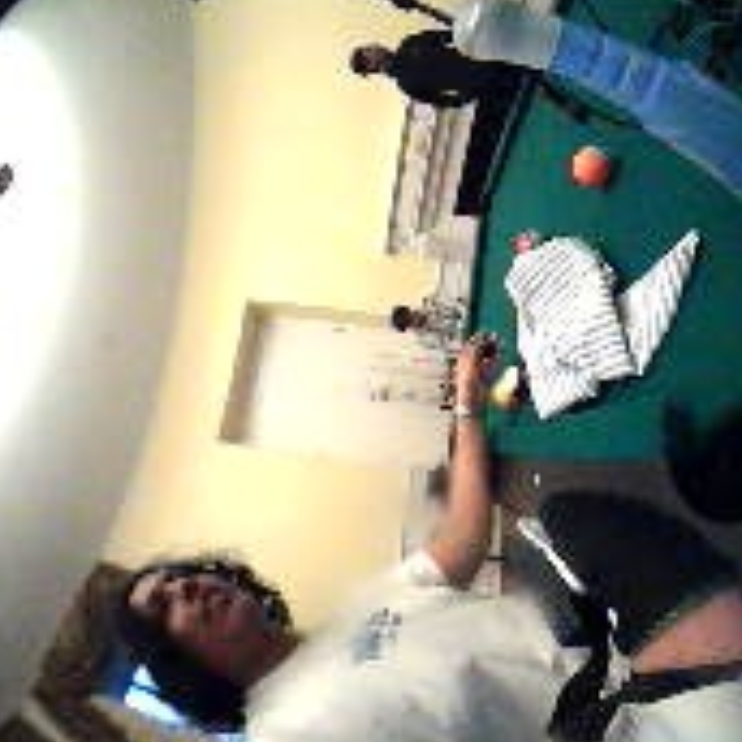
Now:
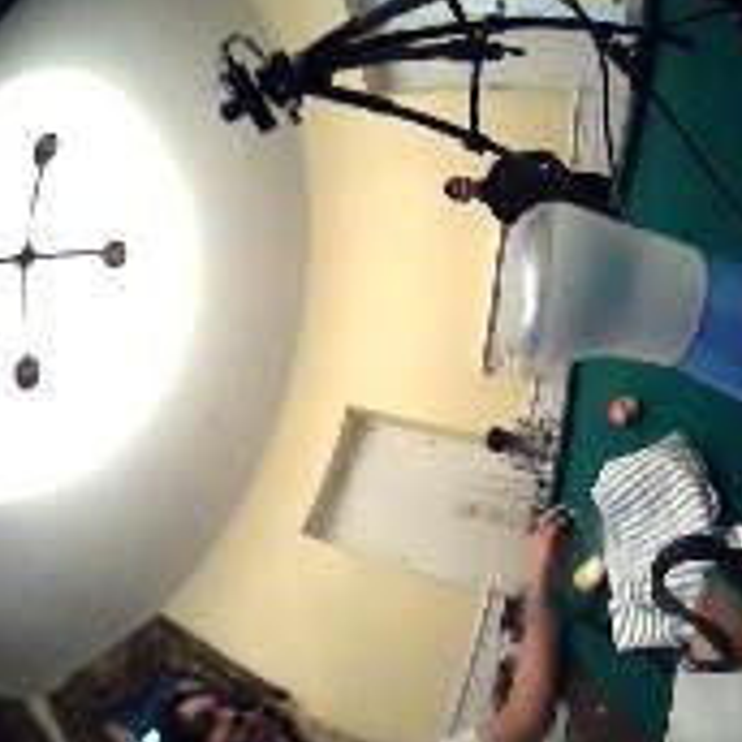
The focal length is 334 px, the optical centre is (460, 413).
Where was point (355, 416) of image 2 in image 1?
[256, 311]
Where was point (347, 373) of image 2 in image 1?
[243, 267]
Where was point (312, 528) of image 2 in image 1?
[227, 433]
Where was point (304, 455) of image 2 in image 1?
[207, 361]
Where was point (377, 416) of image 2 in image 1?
[279, 309]
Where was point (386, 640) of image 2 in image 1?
[321, 529]
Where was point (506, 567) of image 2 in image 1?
[427, 444]
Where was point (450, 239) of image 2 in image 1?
[347, 114]
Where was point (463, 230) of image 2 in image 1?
[363, 105]
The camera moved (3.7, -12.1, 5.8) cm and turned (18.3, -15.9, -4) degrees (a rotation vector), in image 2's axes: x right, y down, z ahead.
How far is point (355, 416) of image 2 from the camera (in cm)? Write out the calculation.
Same point in image 1: (256, 311)
Lens distortion: too large to triangulate
Depth by eye ~ 390.6 cm
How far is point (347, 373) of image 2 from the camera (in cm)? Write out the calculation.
Same point in image 1: (243, 267)
Lens distortion: too large to triangulate
Depth by eye ~ 374.9 cm
